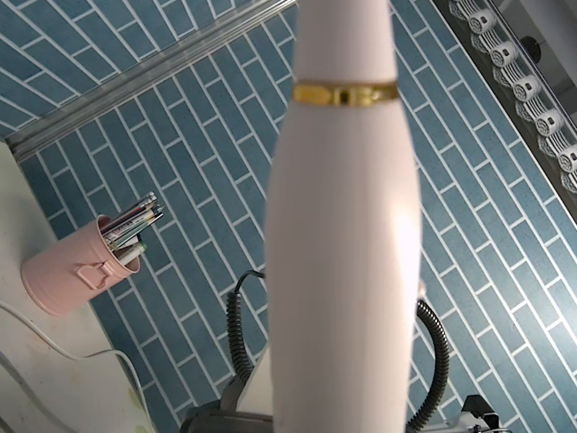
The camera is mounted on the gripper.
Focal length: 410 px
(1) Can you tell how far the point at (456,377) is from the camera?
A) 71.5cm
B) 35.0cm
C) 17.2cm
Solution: A) 71.5cm
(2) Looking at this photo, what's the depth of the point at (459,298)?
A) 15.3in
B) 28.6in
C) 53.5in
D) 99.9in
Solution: B) 28.6in
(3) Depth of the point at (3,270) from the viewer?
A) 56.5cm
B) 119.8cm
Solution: A) 56.5cm
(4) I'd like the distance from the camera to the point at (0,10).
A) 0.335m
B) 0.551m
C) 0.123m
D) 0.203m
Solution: B) 0.551m
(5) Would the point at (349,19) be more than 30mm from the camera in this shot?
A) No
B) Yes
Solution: B) Yes
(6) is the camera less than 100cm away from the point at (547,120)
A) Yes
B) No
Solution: A) Yes
